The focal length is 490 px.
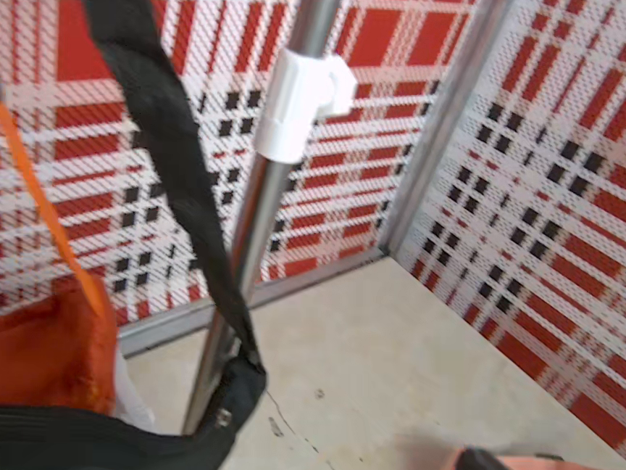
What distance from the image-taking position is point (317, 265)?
83.9 cm

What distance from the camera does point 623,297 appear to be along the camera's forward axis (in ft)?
2.37

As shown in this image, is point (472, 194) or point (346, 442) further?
point (472, 194)

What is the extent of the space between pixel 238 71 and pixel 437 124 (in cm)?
40.4

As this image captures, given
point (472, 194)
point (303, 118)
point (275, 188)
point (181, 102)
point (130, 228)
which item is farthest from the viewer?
point (472, 194)

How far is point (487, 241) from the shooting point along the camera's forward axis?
0.83m

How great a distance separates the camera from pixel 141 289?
24.56 inches

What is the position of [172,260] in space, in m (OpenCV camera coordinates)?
(-0.188, 0.031, 0.630)

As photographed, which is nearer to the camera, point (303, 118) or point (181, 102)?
point (181, 102)

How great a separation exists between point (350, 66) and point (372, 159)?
0.603 feet

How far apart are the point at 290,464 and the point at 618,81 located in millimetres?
575

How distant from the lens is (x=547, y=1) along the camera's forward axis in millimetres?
698

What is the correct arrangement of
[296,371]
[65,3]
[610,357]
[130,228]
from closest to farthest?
1. [65,3]
2. [130,228]
3. [296,371]
4. [610,357]

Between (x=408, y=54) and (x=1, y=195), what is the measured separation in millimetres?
538

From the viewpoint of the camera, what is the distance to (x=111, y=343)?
0.27 meters

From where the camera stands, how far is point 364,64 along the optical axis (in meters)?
0.65

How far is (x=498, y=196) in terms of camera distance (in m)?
0.80

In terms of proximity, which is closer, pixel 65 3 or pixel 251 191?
pixel 251 191

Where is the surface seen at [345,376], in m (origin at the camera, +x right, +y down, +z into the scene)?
(0.034, 0.164, 0.649)

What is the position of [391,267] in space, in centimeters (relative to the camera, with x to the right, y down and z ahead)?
(12.2, 4.7, 86.3)

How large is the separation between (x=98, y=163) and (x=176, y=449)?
299 mm

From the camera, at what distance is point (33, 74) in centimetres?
36.0

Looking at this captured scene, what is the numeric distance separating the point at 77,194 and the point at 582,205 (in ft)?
2.11
